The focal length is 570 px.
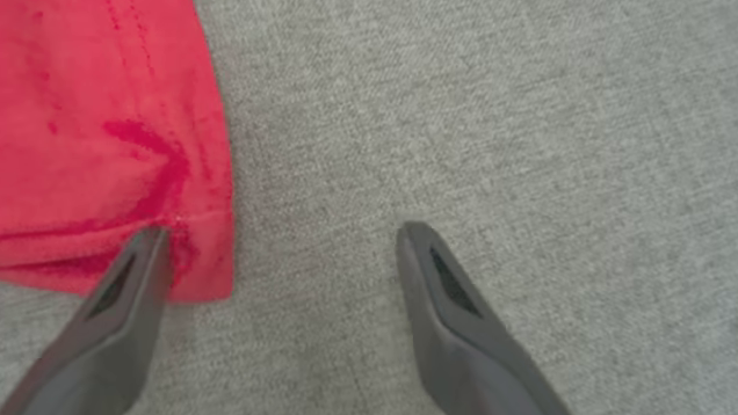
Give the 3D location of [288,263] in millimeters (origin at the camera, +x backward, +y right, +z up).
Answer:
(-111, -16, -11)

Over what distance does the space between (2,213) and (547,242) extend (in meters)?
0.109

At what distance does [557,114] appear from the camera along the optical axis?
126mm

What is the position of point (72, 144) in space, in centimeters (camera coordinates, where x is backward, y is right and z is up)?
(-11.2, -6.1, 1.3)

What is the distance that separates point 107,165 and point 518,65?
0.089 m

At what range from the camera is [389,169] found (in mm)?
118

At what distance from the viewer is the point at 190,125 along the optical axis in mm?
118

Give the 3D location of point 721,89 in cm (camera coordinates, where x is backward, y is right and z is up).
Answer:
(-13.1, 7.5, 2.5)

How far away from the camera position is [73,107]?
0.115 metres

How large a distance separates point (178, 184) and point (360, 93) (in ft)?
0.141

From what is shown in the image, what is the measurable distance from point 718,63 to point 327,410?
112 mm

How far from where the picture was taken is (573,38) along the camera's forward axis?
13.2 cm

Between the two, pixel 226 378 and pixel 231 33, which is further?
pixel 231 33

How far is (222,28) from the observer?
12.4 centimetres

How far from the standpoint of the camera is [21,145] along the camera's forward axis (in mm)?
111

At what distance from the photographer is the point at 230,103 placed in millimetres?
119

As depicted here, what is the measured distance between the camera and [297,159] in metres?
0.117

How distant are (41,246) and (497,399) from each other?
0.091m

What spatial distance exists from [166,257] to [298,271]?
25 millimetres
